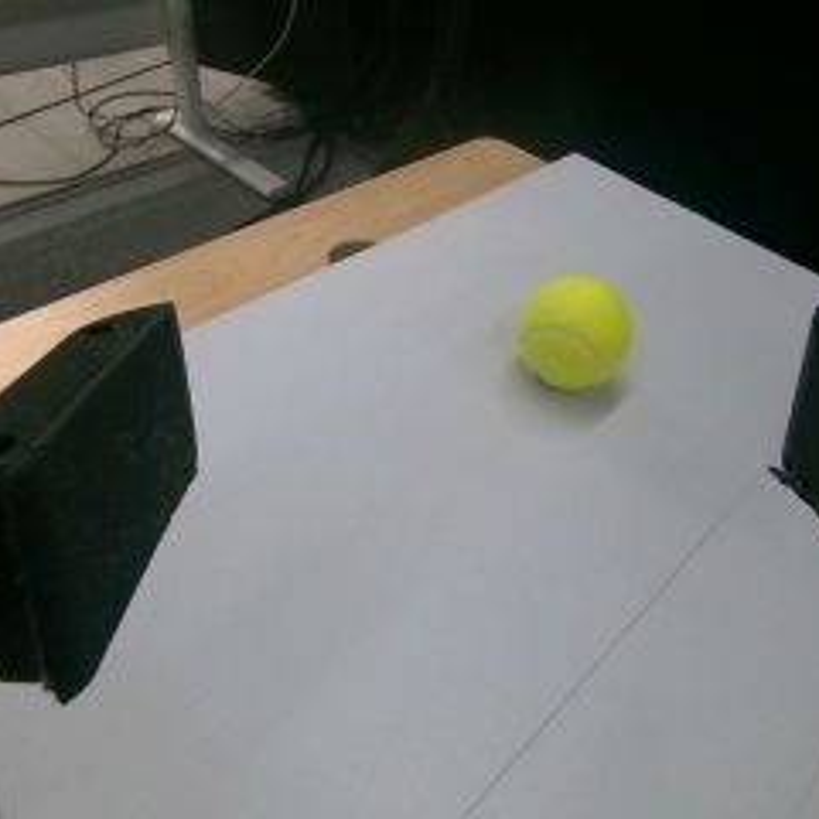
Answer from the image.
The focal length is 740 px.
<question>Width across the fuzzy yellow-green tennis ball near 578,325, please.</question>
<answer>63 millimeters or so.</answer>
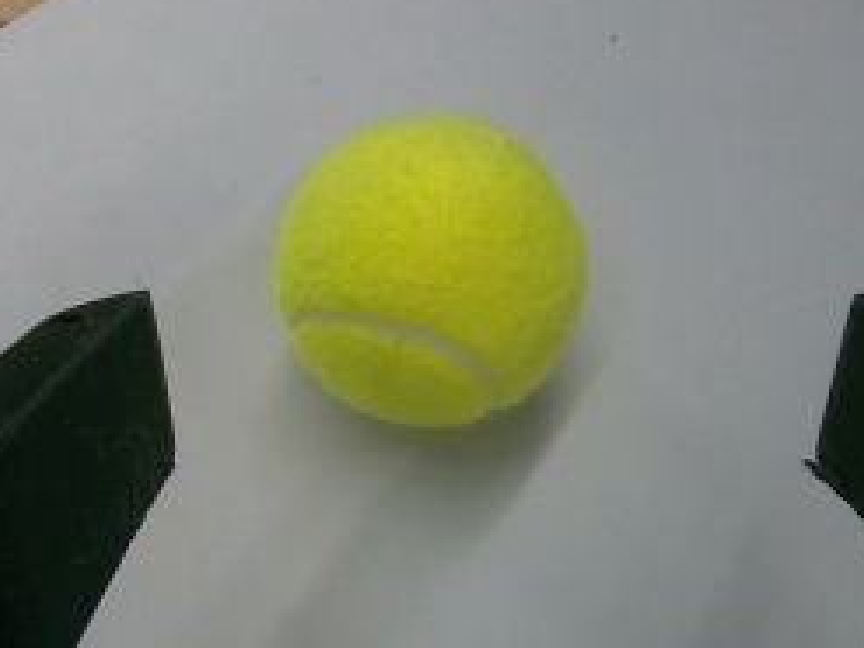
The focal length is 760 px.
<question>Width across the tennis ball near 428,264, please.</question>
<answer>60 millimeters or so.</answer>
